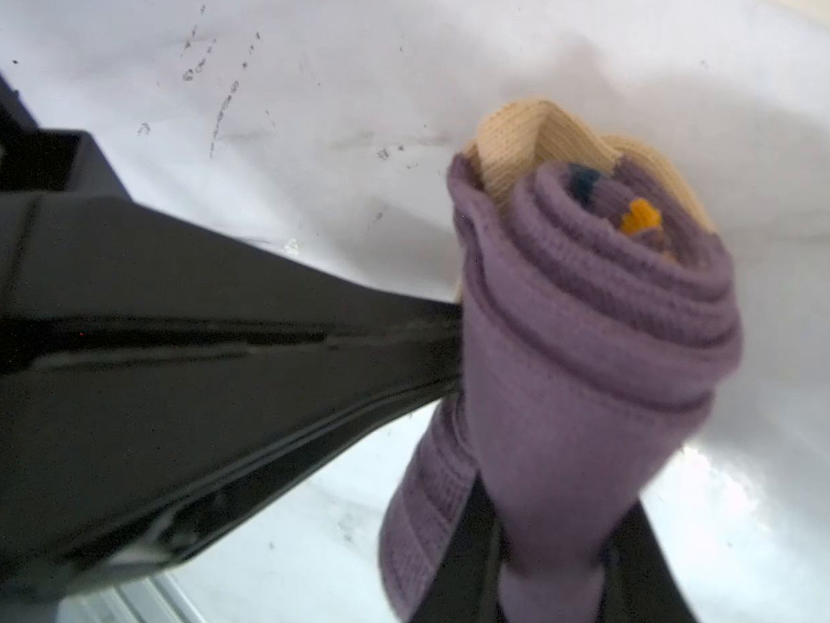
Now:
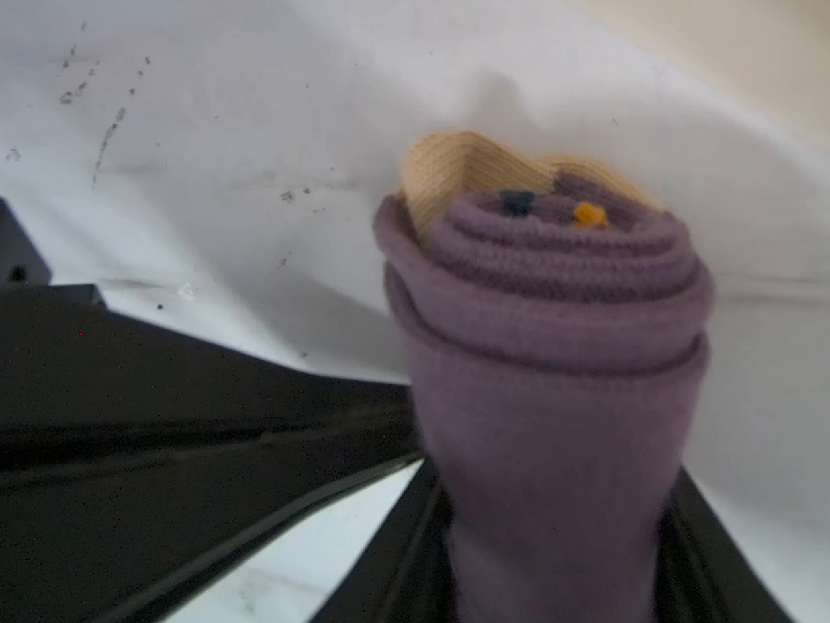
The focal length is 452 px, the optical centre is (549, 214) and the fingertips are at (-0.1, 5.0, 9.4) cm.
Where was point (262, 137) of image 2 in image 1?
[359, 100]
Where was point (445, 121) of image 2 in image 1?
[528, 79]
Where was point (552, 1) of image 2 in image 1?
out of view
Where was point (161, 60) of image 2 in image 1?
[270, 34]
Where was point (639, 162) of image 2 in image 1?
[727, 106]
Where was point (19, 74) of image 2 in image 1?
[148, 57]
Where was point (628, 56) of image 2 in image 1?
[715, 1]
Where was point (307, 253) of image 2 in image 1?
[399, 205]
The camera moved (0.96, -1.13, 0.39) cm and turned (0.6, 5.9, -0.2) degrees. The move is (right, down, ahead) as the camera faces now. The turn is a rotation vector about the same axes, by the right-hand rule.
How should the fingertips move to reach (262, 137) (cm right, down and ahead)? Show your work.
In image 1: (359, 100)
Lens distortion: small
With the camera's turn undone = (359, 100) rotated by (-0.6, -5.9, 0.2) degrees = (303, 99)
Disparity in x = 303 - 262 = 41 px
Pixels from centre = 303 - 549 = -246 px
Depth = (focal length * move right - pixels from centre * move ahead) / disparity = (452 * 0.96 - (-246) * 0.39) / 41 = (433.92 - (-95.94)) / 41 = 529.86 / 41 = 12.9 cm
Right of the camera ~ -8.2 cm
Down from the camera ~ -2.0 cm
From the fingertips = (right, down, depth) - fingertips = (-8.2, -2.0, 12.9) - (-0.1, 5.0, 9.4) = (-8.1, -7.0, 3.5) cm
Between the fingers? no
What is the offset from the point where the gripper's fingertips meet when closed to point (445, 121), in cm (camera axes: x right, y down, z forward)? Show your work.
In image 1: (528, 79)
Lens distortion: small
With the camera's turn undone = (528, 79) rotated by (-0.6, -5.9, 0.2) degrees = (482, 83)
Disparity in y = 83 - 121 = -38 px
Pixels from centre = 83 - 214 = -131 px
Depth = (focal length * move down - pixels from centre * move ahead) / disparity = (452 * (-1.13) - (-131) * 0.39) / (-38) = (-510.76 - (-51.09)) / (-38) = -459.67 / (-38) = 12.1 cm
Right of the camera ~ -2.8 cm
Down from the camera ~ -2.3 cm
From the fingertips = (right, down, depth) - fingertips = (-2.8, -2.3, 12.1) - (-0.1, 5.0, 9.4) = (-2.7, -7.3, 2.7) cm
Between the fingers? no
